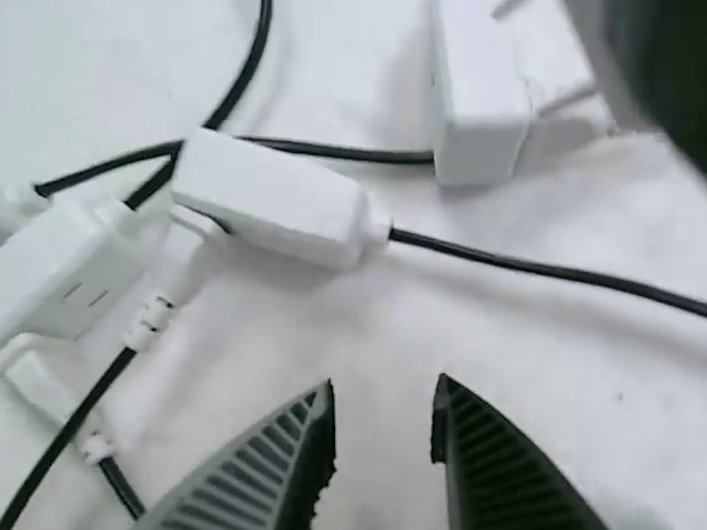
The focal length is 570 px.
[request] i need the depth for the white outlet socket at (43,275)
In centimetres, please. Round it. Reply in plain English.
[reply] From the lens, the white outlet socket at (43,275) is about 14 centimetres away.
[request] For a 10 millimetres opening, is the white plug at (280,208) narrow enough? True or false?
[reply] False
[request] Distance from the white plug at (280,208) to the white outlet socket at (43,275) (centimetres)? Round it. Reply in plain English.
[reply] From the white outlet socket at (43,275) to the white plug at (280,208) it is 6 centimetres.
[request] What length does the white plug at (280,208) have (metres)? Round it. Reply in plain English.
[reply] The actual length of the white plug at (280,208) is close to 0.05 metres.
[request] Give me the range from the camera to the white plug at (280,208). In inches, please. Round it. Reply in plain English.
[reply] The distance from the camera to the white plug at (280,208) is 5 inches.
